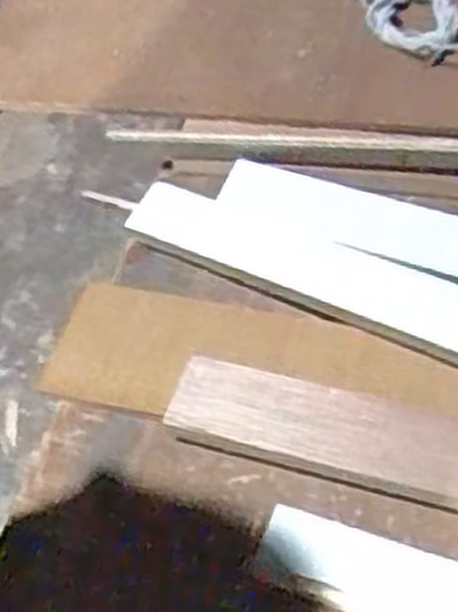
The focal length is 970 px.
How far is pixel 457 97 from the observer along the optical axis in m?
0.703

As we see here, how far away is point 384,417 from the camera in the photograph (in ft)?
1.902

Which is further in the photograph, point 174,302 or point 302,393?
point 174,302

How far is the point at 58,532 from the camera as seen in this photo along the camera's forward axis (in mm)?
599

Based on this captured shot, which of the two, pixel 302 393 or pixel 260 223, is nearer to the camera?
pixel 302 393

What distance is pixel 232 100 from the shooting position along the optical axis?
762mm

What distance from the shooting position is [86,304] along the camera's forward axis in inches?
26.49

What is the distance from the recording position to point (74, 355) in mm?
653

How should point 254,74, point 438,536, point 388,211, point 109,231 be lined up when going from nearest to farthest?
point 438,536
point 388,211
point 254,74
point 109,231

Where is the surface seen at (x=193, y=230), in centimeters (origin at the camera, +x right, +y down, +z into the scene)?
(-2.6, -5.5, 69.8)

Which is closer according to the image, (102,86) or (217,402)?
(217,402)

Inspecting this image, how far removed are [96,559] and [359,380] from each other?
7.59 inches

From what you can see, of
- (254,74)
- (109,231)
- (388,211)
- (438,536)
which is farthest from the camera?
(109,231)

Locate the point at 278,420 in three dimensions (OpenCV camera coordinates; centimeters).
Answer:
(3.0, 6.9, 58.8)

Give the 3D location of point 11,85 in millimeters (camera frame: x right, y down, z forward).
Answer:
(-179, -182, 798)

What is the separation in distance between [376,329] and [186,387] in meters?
0.128

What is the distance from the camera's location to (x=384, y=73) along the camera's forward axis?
28.81 inches

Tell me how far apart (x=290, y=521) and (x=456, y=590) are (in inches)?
3.86

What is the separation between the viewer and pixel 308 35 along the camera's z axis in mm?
778

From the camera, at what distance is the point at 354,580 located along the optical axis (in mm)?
539

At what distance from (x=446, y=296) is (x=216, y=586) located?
0.751 feet

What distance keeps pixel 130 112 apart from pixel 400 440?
355 mm

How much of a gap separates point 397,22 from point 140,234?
267 mm
